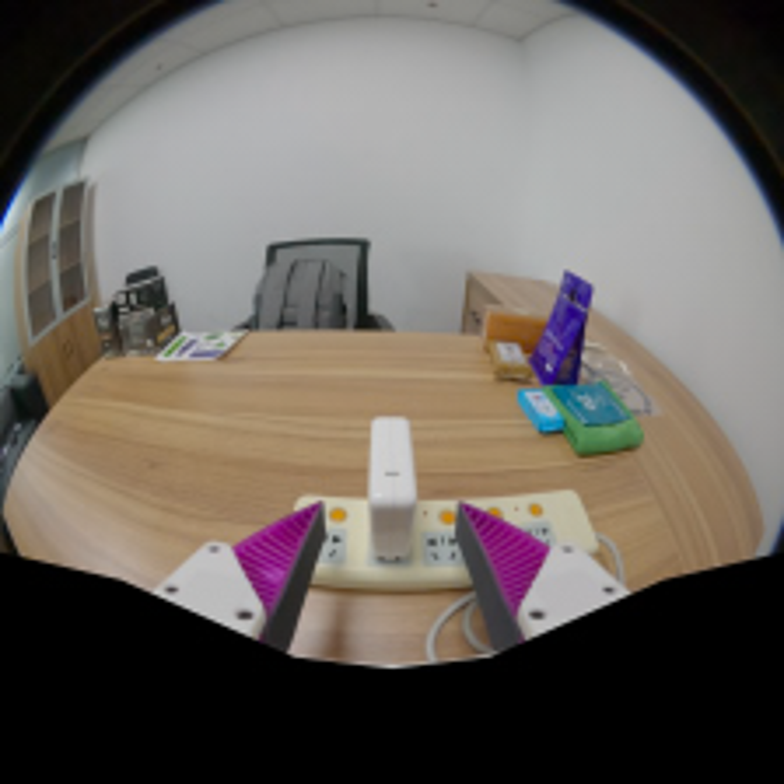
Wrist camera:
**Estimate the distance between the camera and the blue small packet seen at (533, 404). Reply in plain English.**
Somewhere near 40.0 cm.

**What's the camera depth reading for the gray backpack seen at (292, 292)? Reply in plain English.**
96.5 cm from the camera.

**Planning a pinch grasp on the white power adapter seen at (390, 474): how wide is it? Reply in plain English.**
Looks like 2.5 cm.

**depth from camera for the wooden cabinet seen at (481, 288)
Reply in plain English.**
I'd estimate 108.6 cm.

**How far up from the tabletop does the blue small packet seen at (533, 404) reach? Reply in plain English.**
It stands 2.3 cm high.

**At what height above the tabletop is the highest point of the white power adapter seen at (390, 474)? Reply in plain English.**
It reaches 11.5 cm.

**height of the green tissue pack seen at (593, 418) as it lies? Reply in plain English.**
It's 3.2 cm tall.

